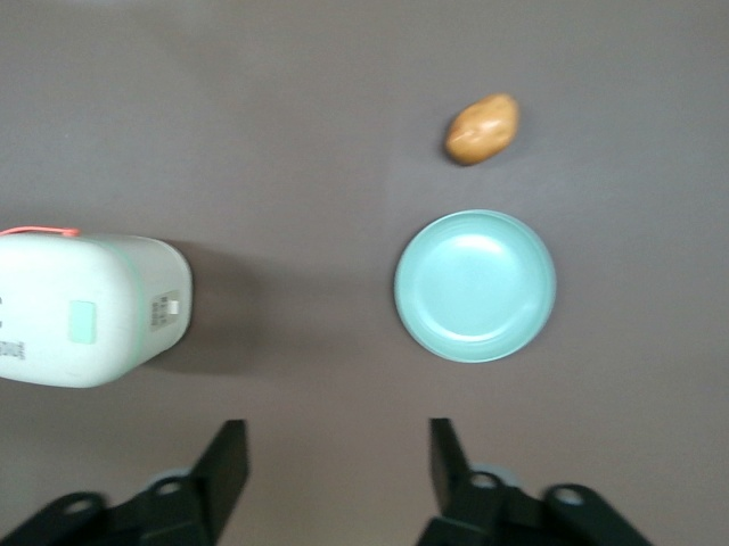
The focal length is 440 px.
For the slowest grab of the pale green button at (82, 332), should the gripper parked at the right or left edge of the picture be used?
right
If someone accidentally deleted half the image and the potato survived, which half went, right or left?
left
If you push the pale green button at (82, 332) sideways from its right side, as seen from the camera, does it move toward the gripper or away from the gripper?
away from the gripper
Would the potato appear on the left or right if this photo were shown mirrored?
left
